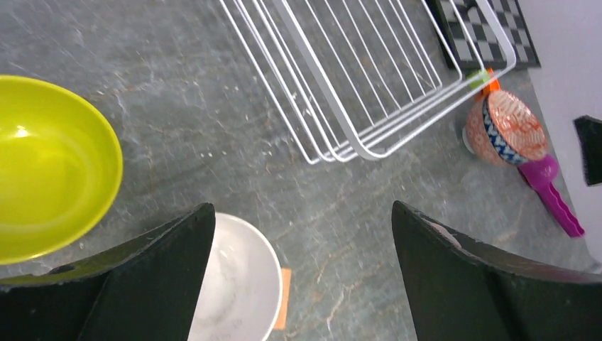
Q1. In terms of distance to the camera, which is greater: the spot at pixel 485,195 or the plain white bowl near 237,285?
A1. The spot at pixel 485,195 is the farther one.

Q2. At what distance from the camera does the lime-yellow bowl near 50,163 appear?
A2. Close to 0.221 meters.

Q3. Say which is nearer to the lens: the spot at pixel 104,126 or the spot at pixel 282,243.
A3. The spot at pixel 104,126 is the nearer one.

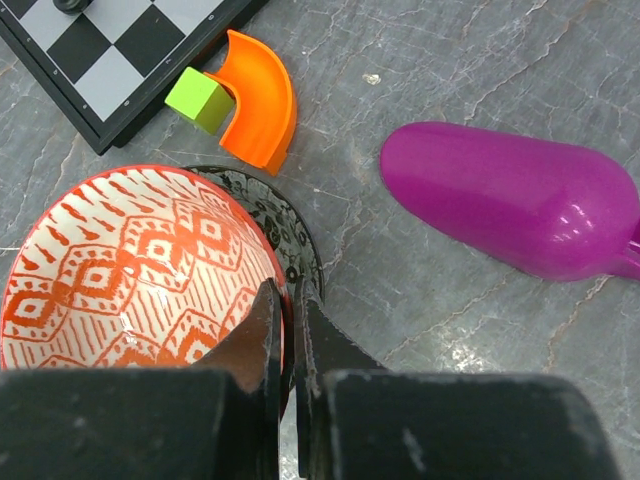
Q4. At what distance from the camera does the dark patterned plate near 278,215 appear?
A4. Close to 0.184 meters.

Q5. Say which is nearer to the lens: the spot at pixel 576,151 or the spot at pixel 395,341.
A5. The spot at pixel 576,151 is the nearer one.

